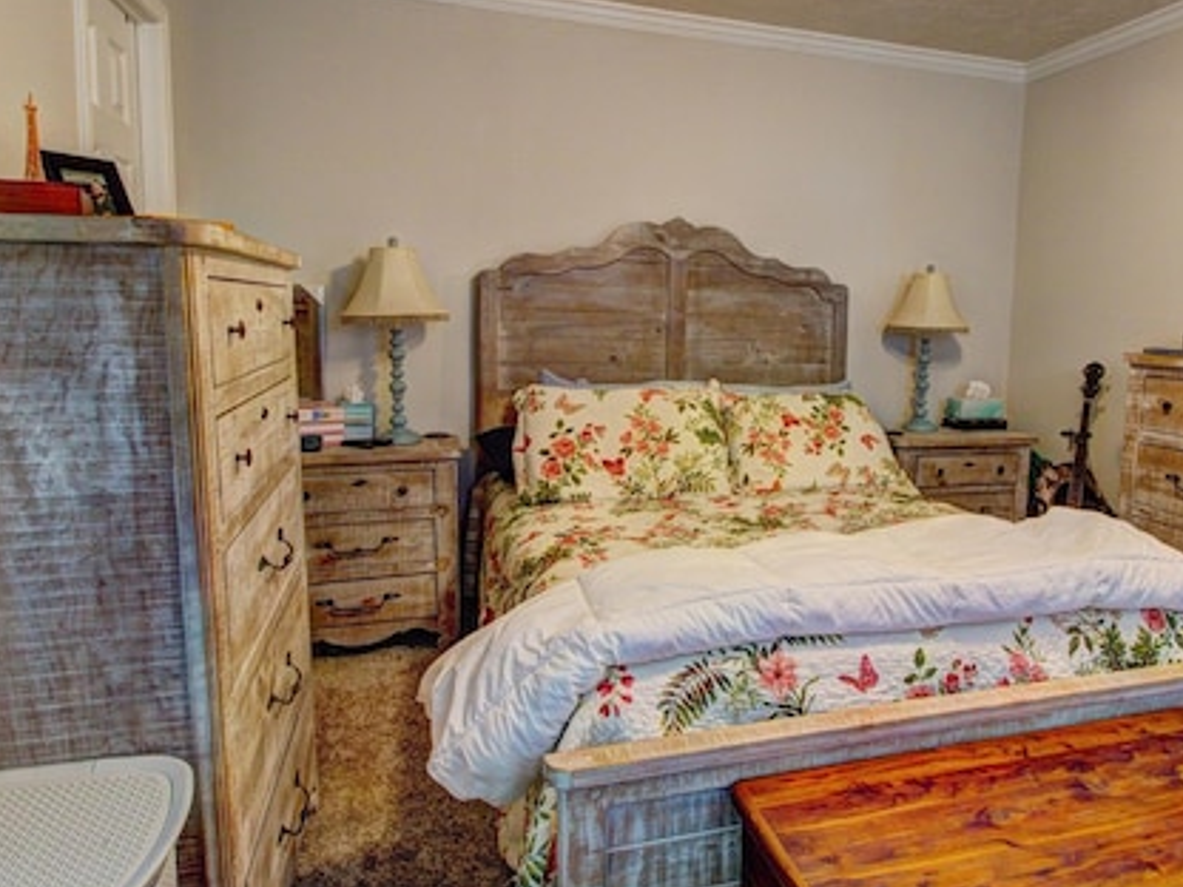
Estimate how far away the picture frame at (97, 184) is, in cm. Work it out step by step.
Edge pixels: (40, 153), (134, 214)
Physical span ≈ 22.8 cm
Span in pixels = √((134 - 40)² + (214 - 153)²) = 112 px
Focal length ≈ 840 px
Distance = focal length × physical span / span in pixels = 840 × 22.8 / 112 = 171.0 cm
